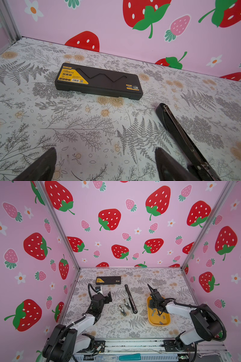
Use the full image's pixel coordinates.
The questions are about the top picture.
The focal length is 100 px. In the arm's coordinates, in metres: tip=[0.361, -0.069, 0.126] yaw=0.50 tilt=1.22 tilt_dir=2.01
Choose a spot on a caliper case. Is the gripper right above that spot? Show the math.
Caliper case: pixel (99, 81)
Going straight down, the gripper lands at: (93, 174)
Gap right in the picture ~ -0.002 m
Gap up in the picture ~ 0.201 m
Picture right, in the arm's axes = (cos(yaw), sin(yaw)) = (cos(0.50), sin(0.50)) = (0.878, 0.479)
Picture up, in the arm's axes = (-sin(yaw), cos(yaw)) = (-0.479, 0.878)
Move = gap right * picture right + gap up * picture up = -0.002 * (0.878, 0.479) + 0.201 * (-0.479, 0.878) = (-0.098, 0.176) m
Goal = tip + move = (0.361, -0.069) + (-0.098, 0.176) = (0.263, 0.107) m
Length of the move = sqrt((-0.098)**2 + 0.176**2) = 0.201 m
Lined up (within 0.02 m)? 0.201 >= 0.02, so no
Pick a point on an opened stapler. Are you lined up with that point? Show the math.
Opened stapler: pixel (182, 136)
Going straight down, the gripper lands at: (93, 174)
Gap right in the picture ~ 0.193 m
Gap up in the picture ~ 0.064 m
Picture right, in the arm's axes = (cos(yaw), sin(yaw)) = (cos(0.50), sin(0.50)) = (0.878, 0.479)
Picture up, in the arm's axes = (-sin(yaw), cos(yaw)) = (-0.479, 0.878)
Move = gap right * picture right + gap up * picture up = 0.193 * (0.878, 0.479) + 0.064 * (-0.479, 0.878) = (0.139, 0.149) m
Goal = tip + move = (0.361, -0.069) + (0.139, 0.149) = (0.500, 0.080) m
Length of the move = sqrt(0.139**2 + 0.149**2) = 0.204 m
Lined up (within 0.02 m)? 0.204 >= 0.02, so no
